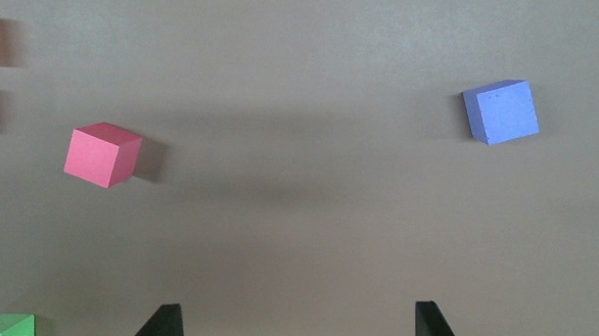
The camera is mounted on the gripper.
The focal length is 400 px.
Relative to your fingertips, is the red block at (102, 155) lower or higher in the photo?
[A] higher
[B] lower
A
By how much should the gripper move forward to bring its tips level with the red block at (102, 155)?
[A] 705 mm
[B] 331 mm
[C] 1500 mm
B
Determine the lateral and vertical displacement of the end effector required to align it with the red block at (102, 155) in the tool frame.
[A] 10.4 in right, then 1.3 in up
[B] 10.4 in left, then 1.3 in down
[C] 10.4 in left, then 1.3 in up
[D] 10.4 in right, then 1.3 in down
C
